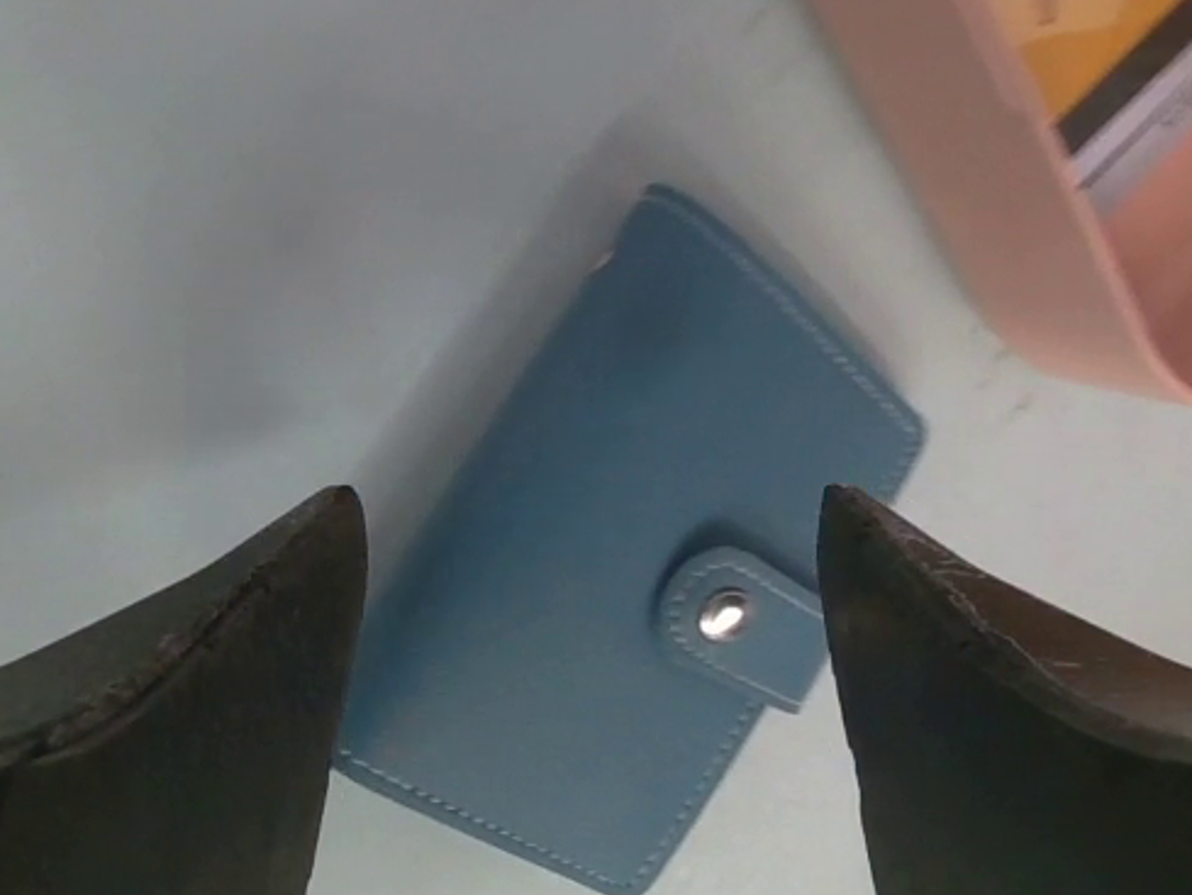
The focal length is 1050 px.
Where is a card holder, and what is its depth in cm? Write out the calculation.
Location: (591, 623)
Opposite edges: (465, 832), (813, 311)
Apparent size = √((813 − 465)² + (832 − 311)²) = 627 px
Real size ≈ 10.5 cm
Depth = focal length × real size ÷ apparent size = 1050 × 10.5 ÷ 627 = 17.6 cm
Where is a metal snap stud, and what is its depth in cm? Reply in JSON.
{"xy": [727, 610], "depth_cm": 17.9}
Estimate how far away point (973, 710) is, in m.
0.09
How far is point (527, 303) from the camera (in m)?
0.18
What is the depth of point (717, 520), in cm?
17.9
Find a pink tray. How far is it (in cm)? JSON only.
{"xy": [1185, 301], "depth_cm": 22.3}
